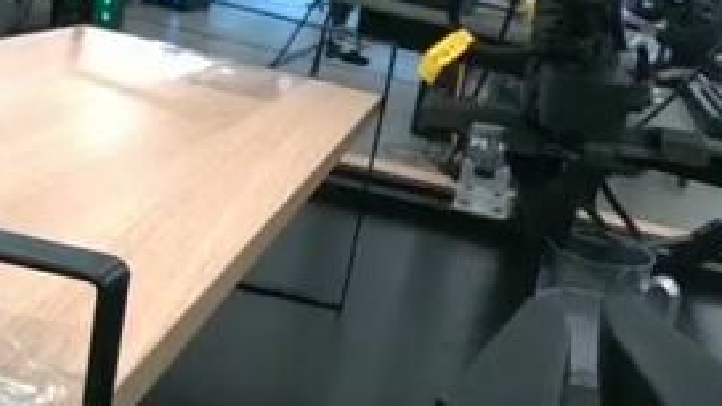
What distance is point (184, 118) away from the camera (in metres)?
0.43

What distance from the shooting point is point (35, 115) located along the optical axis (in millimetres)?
394

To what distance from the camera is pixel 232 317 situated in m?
0.56

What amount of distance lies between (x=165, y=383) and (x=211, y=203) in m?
0.19

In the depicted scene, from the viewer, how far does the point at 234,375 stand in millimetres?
496

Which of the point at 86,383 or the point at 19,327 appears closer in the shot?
the point at 86,383

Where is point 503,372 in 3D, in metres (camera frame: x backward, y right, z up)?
(-0.081, 0.014, -0.016)

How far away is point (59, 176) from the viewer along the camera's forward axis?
0.33m

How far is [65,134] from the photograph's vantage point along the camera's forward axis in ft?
1.24

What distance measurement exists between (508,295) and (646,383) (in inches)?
23.40

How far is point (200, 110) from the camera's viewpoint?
17.77 inches

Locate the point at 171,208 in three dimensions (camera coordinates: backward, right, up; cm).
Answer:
(-31.1, -6.3, -0.2)

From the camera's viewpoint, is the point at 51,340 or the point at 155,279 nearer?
the point at 51,340

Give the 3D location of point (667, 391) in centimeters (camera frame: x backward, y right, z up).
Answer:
(-7.5, 2.8, -1.7)

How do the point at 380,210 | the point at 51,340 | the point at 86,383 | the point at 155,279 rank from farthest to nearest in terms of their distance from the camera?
the point at 380,210 > the point at 155,279 > the point at 51,340 > the point at 86,383

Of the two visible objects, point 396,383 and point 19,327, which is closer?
point 19,327

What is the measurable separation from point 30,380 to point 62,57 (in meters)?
0.35

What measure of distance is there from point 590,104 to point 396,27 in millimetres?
789

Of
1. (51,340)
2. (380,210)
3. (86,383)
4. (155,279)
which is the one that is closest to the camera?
(86,383)

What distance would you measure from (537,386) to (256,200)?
266mm

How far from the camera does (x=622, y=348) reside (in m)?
0.09

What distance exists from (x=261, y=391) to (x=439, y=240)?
307 mm

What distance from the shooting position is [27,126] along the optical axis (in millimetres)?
376
